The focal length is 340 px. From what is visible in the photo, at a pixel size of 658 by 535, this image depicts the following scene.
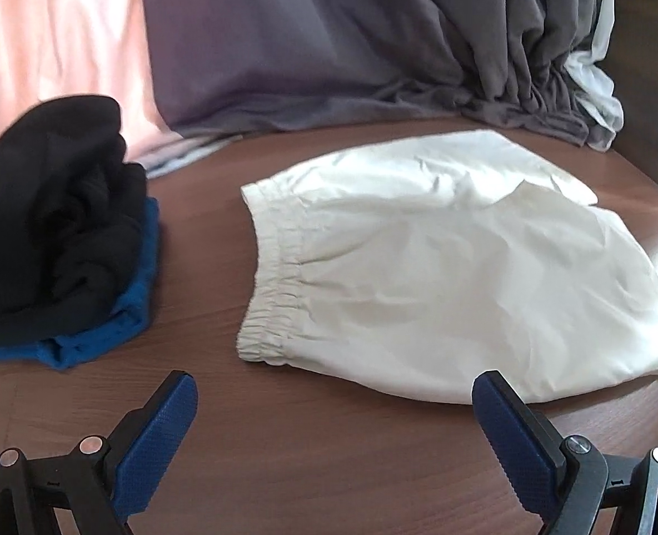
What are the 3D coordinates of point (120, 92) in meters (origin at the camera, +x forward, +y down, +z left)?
(0.381, -0.254, 0.301)

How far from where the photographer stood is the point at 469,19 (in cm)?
37.5

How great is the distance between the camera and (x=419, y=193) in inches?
13.81

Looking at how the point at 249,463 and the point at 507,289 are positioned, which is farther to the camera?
the point at 507,289

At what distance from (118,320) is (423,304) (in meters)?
0.234

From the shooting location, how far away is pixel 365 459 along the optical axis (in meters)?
0.173

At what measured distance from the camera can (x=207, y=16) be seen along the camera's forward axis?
33.7cm

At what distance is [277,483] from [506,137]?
0.554 metres

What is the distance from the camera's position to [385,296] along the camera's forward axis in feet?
0.764

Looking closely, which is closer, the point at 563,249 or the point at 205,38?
the point at 563,249

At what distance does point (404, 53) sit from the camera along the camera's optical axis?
18.38 inches

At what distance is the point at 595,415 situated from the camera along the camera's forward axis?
0.537ft

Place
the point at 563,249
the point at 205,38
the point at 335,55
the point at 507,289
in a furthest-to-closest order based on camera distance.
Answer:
the point at 335,55
the point at 205,38
the point at 563,249
the point at 507,289

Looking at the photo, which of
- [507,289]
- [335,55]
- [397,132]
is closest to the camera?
[507,289]

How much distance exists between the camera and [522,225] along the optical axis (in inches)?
11.00

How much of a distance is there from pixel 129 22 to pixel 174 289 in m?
0.396

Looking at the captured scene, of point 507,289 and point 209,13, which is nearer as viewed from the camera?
point 507,289

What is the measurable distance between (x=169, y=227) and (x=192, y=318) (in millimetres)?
144

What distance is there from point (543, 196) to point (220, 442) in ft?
1.163

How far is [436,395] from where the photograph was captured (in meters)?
0.182

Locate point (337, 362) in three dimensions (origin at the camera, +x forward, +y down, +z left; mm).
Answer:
(200, 57, -5)

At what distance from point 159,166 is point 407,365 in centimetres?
45.5

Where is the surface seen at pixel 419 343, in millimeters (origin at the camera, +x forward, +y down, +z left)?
(207, 48, -57)
